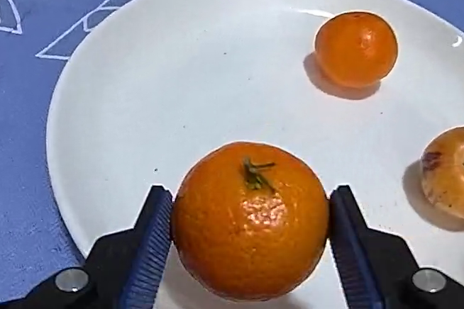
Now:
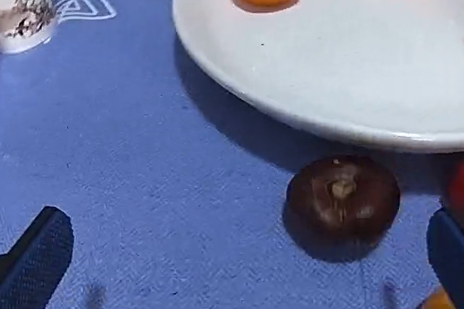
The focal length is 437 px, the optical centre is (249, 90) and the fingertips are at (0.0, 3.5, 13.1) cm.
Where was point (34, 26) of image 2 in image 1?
out of view
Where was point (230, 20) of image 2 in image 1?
[118, 132]
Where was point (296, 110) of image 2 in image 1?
out of view
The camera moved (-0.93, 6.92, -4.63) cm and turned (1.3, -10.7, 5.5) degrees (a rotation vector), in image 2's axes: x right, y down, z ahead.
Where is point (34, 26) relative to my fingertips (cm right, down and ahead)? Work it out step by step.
Match in image 1: out of view, so can't triangulate
Estimated depth ≈ 27.2 cm
Right of the camera ≈ -14.7 cm
Down from the camera ≈ -4.4 cm
From the fingertips = (right, down, depth) - fingertips = (-14.7, -4.4, 27.2) - (0.0, 3.5, 13.1) = (-14.7, -7.9, 14.1) cm
Between the fingers? no
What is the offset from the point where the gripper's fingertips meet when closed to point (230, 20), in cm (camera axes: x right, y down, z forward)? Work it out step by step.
Match in image 1: (118, 132)
Lens distortion: small
Corrected for the turn = (118, 132) rotated by (-1.3, 10.7, -5.5) degrees = (208, 148)
Disparity in y = 148 - 20 = 128 px
Pixels from centre = 148 - 90 = 58 px
Depth = (focal length · move down - pixels from centre · move ahead) / disparity = (437 · 6.92 - 58 · (-4.63)) / 128 = (3024.04 - (-268.54)) / 128 = 3292.58 / 128 = 25.7 cm
Right of the camera = (x - centre x) · depth / focal length = (230 - 249) · 25.7 / 437 = -1.1 cm
Down from the camera = (y - centre y) · depth / focal length = (20 - 90) · 25.7 / 437 = -4.1 cm
From the fingertips = (right, down, depth) - fingertips = (-1.1, -4.1, 25.7) - (0.0, 3.5, 13.1) = (-1.1, -7.6, 12.6) cm
Between the fingers? no
